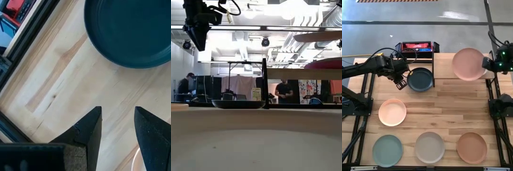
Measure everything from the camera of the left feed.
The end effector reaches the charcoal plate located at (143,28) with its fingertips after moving 5.8 cm right, 5.9 cm up and 20.6 cm forward.
